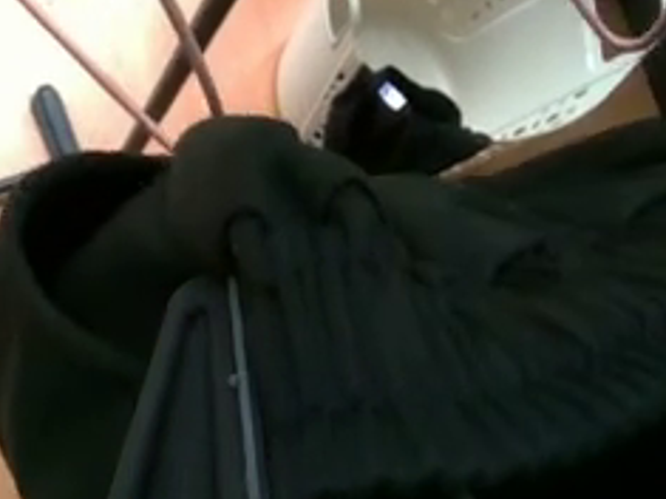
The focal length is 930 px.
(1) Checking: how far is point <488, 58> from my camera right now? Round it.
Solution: 58 in
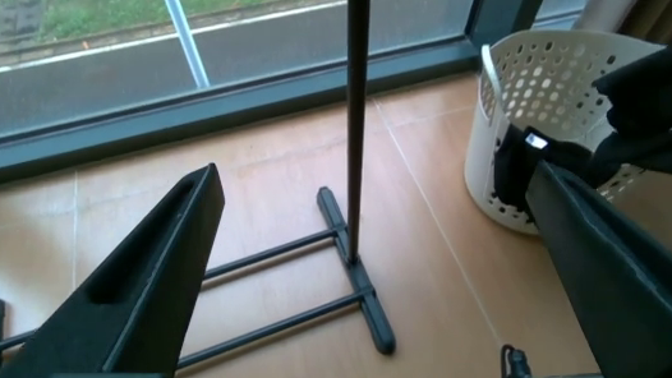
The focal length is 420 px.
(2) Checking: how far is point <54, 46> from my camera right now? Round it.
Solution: 36 in
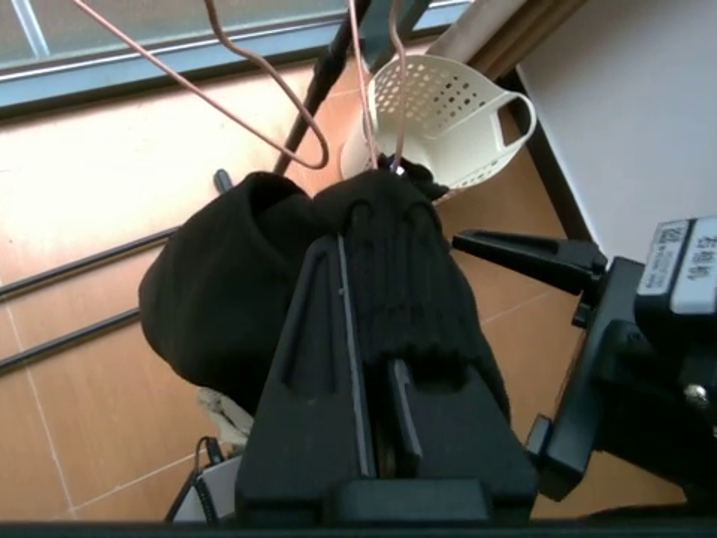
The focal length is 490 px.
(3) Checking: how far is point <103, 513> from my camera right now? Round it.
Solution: 41 in
